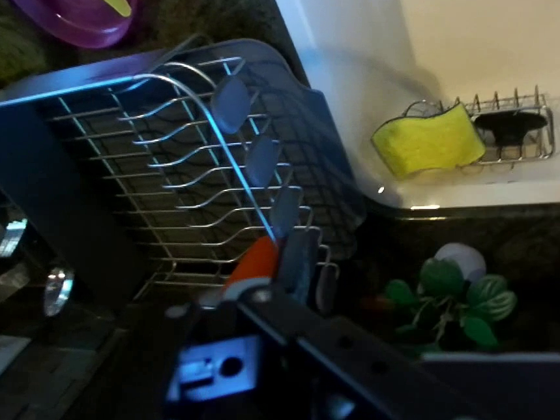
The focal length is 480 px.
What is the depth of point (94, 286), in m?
0.64
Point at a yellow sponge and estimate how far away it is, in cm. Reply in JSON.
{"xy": [420, 143], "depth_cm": 56.9}
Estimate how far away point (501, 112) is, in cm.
54.5
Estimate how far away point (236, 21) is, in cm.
48.5
